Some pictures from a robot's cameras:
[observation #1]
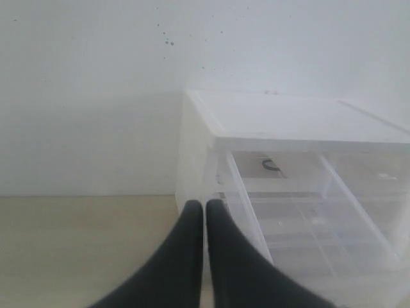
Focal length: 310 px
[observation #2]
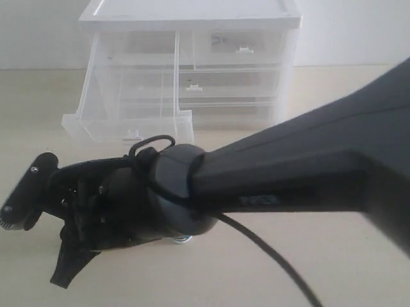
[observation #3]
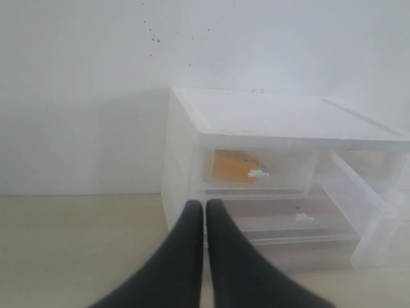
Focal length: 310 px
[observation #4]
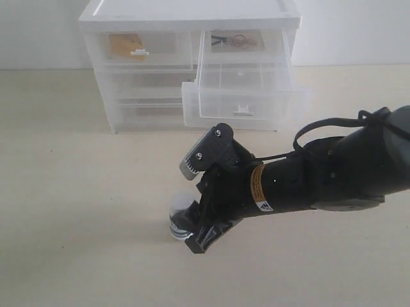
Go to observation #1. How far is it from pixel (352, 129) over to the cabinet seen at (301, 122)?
Around 2.9 inches
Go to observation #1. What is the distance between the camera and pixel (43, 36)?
Around 19.1 inches
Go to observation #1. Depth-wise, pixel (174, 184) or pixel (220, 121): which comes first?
Pixel (220, 121)
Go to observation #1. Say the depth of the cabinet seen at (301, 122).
Around 18.2 inches
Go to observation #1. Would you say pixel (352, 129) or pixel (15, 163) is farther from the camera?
Pixel (15, 163)
